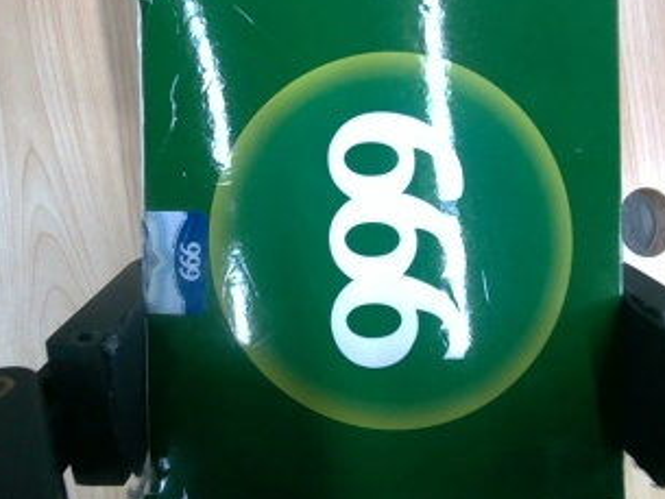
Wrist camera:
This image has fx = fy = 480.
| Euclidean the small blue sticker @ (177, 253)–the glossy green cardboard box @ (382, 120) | 3.8 centimeters |
